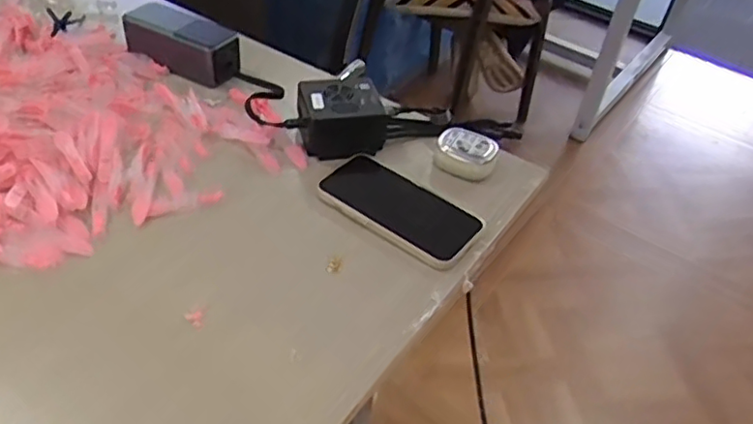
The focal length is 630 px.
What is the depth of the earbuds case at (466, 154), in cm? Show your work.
Edges: (436, 143), (496, 163)
Real size ≈ 6.2 cm
Apparent size = √((496 - 436)² + (163 - 143)²) = 63 px
Distance = focal length × real size / apparent size = 630 × 6.2 / 63 = 62.0 cm
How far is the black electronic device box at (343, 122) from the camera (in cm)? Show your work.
Edges: (298, 117), (390, 117)
Real size ≈ 9.1 cm
Apparent size = 390 - 298 = 92 px
Distance = focal length × real size / apparent size = 630 × 9.1 / 92 = 62.3 cm
